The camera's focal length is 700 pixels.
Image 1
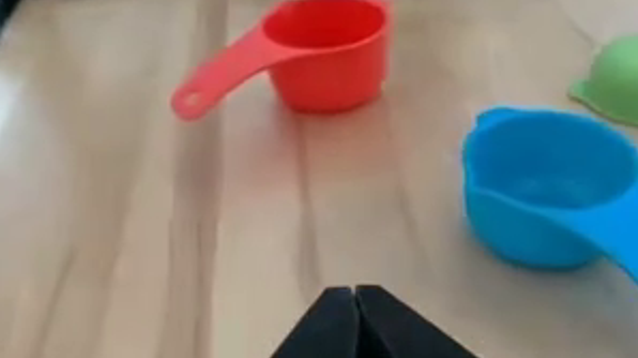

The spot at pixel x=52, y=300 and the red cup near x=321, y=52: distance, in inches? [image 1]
7.2 inches
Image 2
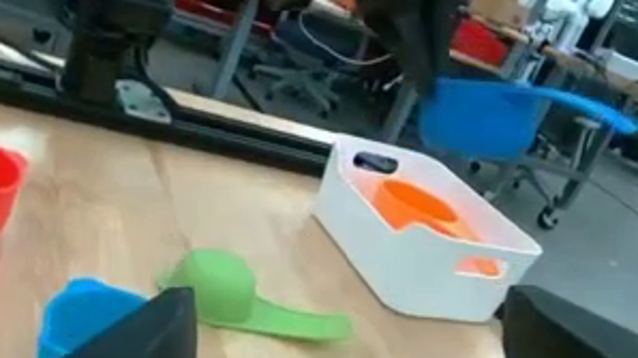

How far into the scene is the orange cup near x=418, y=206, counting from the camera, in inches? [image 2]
25.9 inches
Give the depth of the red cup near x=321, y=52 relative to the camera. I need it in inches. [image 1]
14.6 inches
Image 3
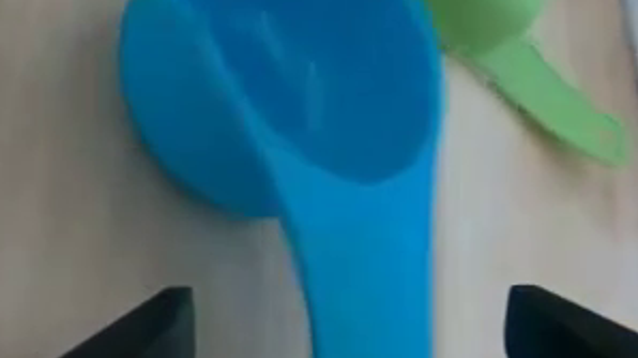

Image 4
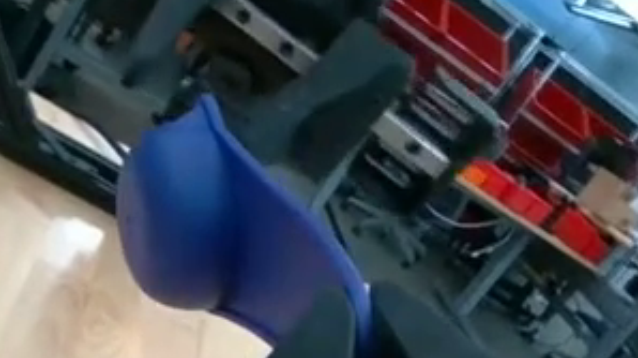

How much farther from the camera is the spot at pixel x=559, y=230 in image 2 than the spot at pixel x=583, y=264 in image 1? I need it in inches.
149.7 inches
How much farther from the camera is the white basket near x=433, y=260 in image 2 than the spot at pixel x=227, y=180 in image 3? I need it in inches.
16.2 inches
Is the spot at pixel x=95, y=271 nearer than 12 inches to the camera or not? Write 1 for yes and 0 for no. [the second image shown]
0
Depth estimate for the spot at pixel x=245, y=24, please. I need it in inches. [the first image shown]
19.8 inches
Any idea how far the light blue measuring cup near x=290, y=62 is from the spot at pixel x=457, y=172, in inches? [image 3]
3.1 inches
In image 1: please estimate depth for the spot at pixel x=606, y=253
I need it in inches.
9.7 inches
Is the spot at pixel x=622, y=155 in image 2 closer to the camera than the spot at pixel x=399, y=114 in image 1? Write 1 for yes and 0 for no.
0
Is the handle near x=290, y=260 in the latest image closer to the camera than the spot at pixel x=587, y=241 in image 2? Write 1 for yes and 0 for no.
1
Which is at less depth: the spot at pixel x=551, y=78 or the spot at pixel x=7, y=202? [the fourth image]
the spot at pixel x=7, y=202
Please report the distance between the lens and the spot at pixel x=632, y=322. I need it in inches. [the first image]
10.6 inches
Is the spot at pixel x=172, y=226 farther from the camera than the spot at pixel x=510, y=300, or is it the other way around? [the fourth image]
the spot at pixel x=510, y=300
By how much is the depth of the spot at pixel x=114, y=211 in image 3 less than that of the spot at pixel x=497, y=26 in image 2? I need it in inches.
145.4 inches
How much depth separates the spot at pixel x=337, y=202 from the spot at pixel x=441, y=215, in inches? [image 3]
3.5 inches
